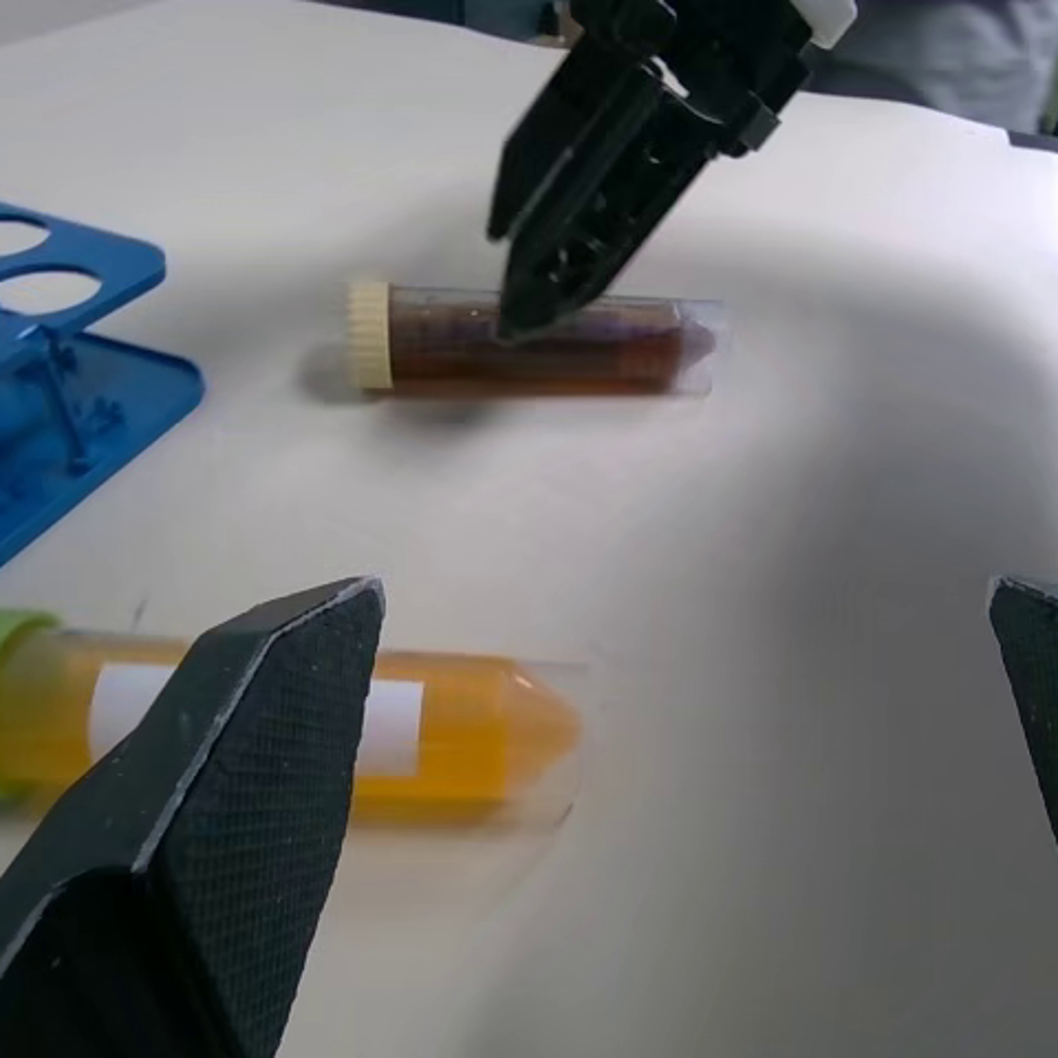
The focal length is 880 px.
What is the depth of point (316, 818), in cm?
7.9
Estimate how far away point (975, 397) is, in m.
0.299
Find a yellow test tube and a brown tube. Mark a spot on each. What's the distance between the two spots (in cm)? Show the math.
Yellow test tube: at (20, 699), depth ≈ 15.5 cm
Brown tube: at (422, 342), depth ≈ 26.3 cm
Offset across the image ≈ 10.1 cm
Depth offset = 26.3 - 15.5 = 10.8 cm
Total distance = √(offset across the image² + depth offset²) = √(10.1² + 10.8²) = 14.8 cm
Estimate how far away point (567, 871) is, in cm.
16.1
